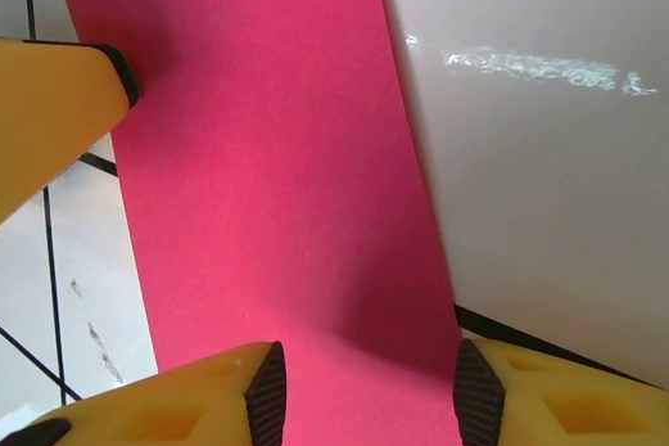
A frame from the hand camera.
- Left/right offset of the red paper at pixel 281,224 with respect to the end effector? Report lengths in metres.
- 0.020 m left, more or less.
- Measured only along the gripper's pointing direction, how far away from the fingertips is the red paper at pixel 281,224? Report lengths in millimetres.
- About 28 mm.
